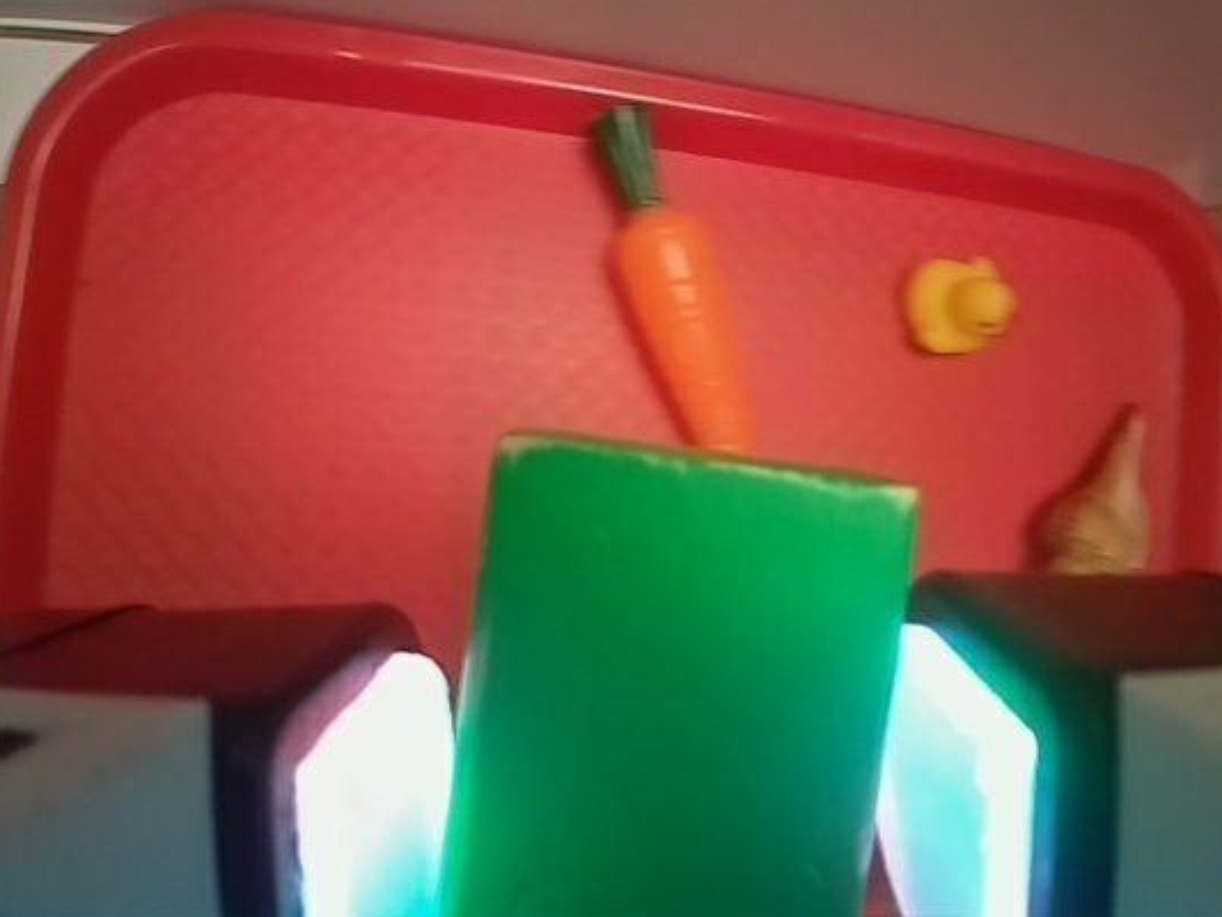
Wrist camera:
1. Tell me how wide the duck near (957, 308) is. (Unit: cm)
roughly 3.5 centimetres
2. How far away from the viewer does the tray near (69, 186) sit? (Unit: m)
roughly 0.208 metres
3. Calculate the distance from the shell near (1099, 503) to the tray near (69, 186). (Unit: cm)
roughly 34.6 centimetres
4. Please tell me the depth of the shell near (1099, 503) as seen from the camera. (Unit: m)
roughly 0.259 metres
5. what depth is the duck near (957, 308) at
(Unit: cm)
roughly 25.4 centimetres
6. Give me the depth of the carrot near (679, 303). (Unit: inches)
roughly 9.1 inches
